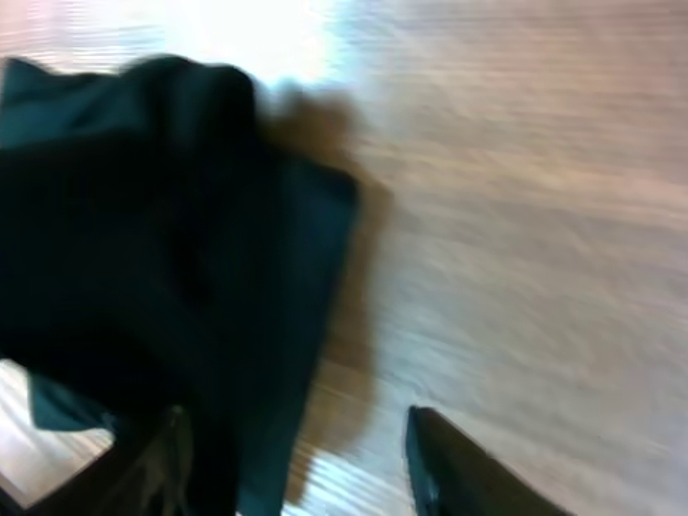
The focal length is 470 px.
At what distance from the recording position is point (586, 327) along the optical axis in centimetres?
15.7

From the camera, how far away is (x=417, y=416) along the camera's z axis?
8.9 cm

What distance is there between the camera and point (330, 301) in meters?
0.194

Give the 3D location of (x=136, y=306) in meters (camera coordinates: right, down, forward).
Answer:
(-0.071, 0.016, 0.153)

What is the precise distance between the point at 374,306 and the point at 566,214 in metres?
0.076

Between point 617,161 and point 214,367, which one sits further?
point 214,367

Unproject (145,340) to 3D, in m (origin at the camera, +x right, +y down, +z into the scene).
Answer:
(-0.070, 0.029, 0.157)

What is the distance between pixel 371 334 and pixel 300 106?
0.321 feet

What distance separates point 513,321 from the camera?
16.7 centimetres

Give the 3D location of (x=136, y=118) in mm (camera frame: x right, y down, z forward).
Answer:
(-73, -49, 157)

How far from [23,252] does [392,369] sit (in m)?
0.139

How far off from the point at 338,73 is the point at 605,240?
108 mm

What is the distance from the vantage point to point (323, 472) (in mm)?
220

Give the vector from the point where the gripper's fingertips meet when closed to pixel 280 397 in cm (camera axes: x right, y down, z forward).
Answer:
(-1.9, 2.7, 10.8)

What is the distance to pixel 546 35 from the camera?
146 mm

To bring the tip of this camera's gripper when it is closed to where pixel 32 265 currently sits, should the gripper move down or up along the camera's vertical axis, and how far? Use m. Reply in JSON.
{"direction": "up", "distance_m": 0.032}

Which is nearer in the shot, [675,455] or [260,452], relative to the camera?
[675,455]

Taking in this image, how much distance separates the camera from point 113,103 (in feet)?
0.526

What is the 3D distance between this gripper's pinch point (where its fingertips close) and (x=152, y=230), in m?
0.094

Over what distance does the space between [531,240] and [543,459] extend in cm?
7.8

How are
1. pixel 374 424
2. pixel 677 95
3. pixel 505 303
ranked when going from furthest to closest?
pixel 374 424 → pixel 505 303 → pixel 677 95

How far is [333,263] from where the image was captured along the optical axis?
18.7 centimetres

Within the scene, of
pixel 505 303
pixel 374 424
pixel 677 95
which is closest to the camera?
pixel 677 95

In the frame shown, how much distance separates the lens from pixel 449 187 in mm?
168

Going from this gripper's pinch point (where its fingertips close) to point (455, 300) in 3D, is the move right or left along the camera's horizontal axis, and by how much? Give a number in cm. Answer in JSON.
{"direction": "right", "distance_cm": 5.0}

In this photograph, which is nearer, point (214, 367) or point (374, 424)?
point (214, 367)
